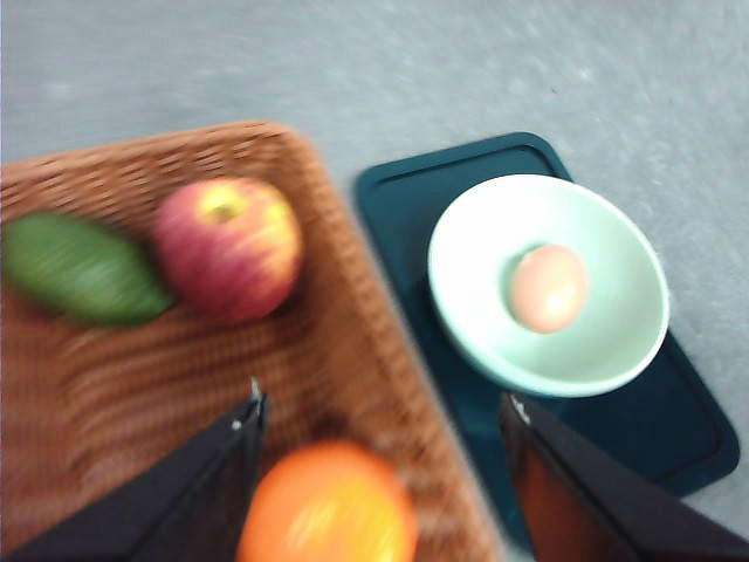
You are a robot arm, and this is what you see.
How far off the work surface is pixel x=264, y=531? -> 6.9 cm
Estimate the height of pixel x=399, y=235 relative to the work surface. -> 0.0 cm
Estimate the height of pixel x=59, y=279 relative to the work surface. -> 6.3 cm
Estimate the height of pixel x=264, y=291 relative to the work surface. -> 5.9 cm
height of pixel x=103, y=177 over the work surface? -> 5.6 cm
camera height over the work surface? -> 31.3 cm
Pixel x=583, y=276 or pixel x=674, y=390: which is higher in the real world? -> Pixel x=583, y=276
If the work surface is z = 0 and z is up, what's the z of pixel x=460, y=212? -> 5.3 cm
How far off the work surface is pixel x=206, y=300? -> 5.8 cm
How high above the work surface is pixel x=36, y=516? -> 4.1 cm
